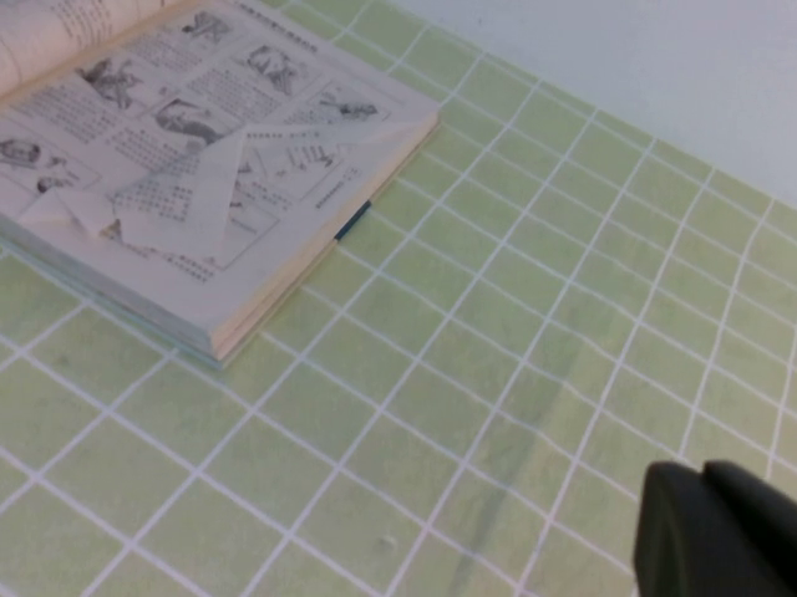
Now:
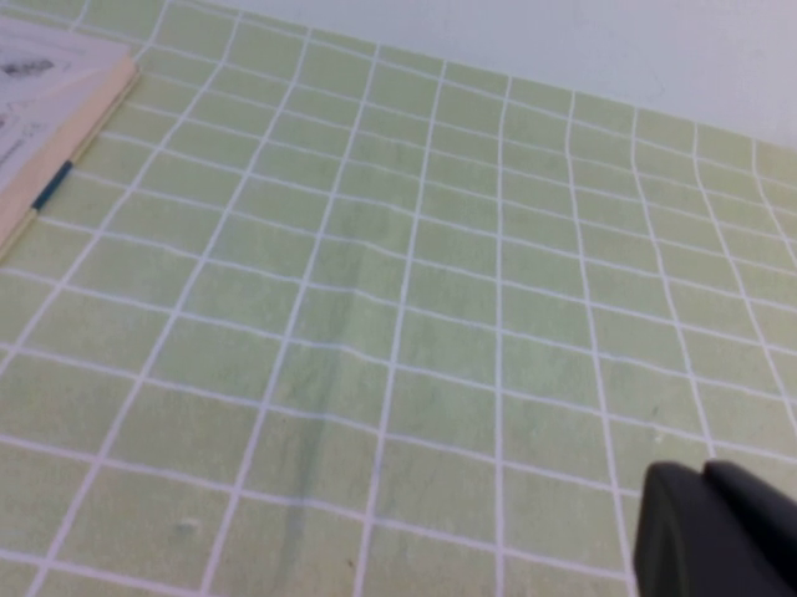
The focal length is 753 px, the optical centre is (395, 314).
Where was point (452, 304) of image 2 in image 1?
[644, 417]
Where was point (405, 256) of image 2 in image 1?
[615, 358]
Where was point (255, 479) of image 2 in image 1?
[443, 522]
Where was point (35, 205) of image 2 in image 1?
[337, 236]
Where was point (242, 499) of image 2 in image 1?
[429, 535]
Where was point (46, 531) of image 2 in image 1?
[294, 511]
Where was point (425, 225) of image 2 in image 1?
[642, 332]
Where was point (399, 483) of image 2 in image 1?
[551, 566]
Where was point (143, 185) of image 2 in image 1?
[419, 236]
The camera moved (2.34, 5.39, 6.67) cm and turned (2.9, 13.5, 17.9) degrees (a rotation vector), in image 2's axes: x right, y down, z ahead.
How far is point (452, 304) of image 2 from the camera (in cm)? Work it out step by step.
In image 1: (644, 417)
Lens distortion: small
With the camera's turn undone = (644, 417) rotated by (-2.9, -13.5, -17.9) degrees = (486, 398)
Disparity in y = 398 − 304 = 94 px
Pixels from centre = 398 − 314 = 84 px
Depth = (focal length × move down − pixels from centre × move ahead) ÷ disparity = (753 × 5.39 − 84 × 6.67) ÷ 94 = (4058.67 − 560.28) ÷ 94 = 3498.39 ÷ 94 = 37.2 cm
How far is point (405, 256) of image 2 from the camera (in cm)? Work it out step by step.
In image 1: (615, 358)
Lens distortion: small
With the camera's turn undone = (615, 358) rotated by (-2.9, -13.5, -17.9) degrees = (443, 353)
Disparity in y = 353 − 256 = 97 px
Pixels from centre = 353 − 314 = 39 px
Depth = (focal length × move down − pixels from centre × move ahead) ÷ disparity = (753 × 5.39 − 39 × 6.67) ÷ 97 = (4058.67 − 260.13) ÷ 97 = 3798.54 ÷ 97 = 39.2 cm
